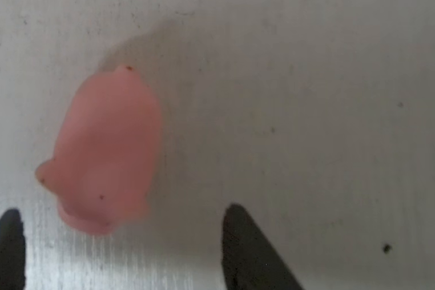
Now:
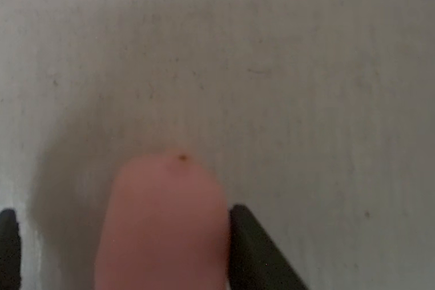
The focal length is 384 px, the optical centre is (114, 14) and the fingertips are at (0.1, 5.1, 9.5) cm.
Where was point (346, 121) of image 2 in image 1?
[255, 53]
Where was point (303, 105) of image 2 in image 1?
[220, 40]
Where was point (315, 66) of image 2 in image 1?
[230, 9]
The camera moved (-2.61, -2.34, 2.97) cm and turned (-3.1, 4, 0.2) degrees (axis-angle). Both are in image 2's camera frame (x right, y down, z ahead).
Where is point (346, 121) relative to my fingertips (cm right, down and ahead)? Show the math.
In image 1: (255, 53)
Lens distortion: small
Corrected for the turn = (255, 53) rotated by (3.1, -4, -0.2) degrees = (225, 31)
Disparity in x = 225 - 346 = -121 px
Pixels from centre = 225 - 114 = 111 px
Depth = (focal length * move right - pixels from centre * move ahead) / disparity = (384 * (-2.61) - 111 * 2.97) / (-121) = (-1002.24 - 329.67) / (-121) = -1331.91 / (-121) = 11.0 cm
Right of the camera: about 6.6 cm
Down from the camera: about 2.9 cm
From the fingertips = (right, down, depth) - fingertips = (6.6, 2.9, 11.0) - (0.1, 5.1, 9.5) = (6.5, -2.2, 1.5) cm
Would closing now pinch that exact spot? no
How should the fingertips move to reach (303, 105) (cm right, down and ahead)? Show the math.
In image 1: (220, 40)
Lens distortion: small
Corrected for the turn = (220, 40) rotated by (3.1, -4, -0.2) degrees = (192, 19)
Disparity in x = 192 - 303 = -111 px
Pixels from centre = 192 - 114 = 78 px
Depth = (focal length * move right - pixels from centre * move ahead) / disparity = (384 * (-2.61) - 78 * 2.97) / (-111) = (-1002.24 - 231.66) / (-111) = -1233.9 / (-111) = 11.1 cm
Right of the camera = (x - centre x) * depth / focal length = (303 - 114) * 11.1 / 384 = 5.5 cm
Down from the camera = (y - centre y) * depth / focal length = (105 - 14) * 11.1 / 384 = 2.6 cm
From the fingertips = (right, down, depth) - fingertips = (5.5, 2.6, 11.1) - (0.1, 5.1, 9.5) = (5.4, -2.5, 1.6) cm
Would closing now pinch that exact spot? no
